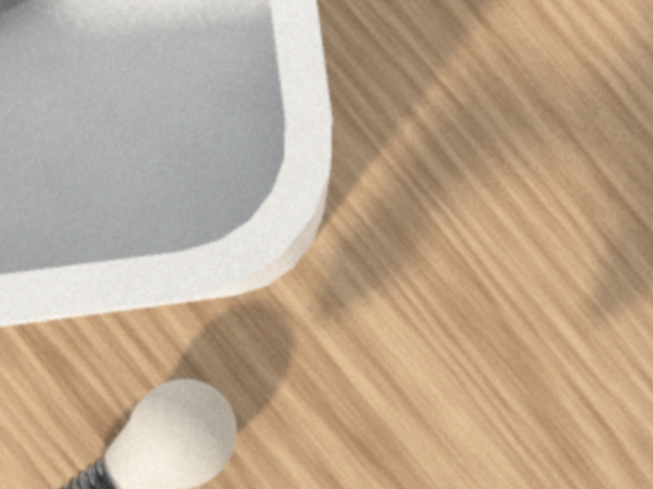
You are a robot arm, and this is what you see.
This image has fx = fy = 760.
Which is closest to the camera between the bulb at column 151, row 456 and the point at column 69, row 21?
bulb at column 151, row 456
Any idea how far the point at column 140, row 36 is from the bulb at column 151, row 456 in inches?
3.8
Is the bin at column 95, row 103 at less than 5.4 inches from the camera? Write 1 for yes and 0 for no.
0
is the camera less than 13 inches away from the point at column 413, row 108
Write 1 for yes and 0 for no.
1
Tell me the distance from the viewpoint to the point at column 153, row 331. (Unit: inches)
7.1
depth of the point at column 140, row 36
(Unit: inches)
7.2
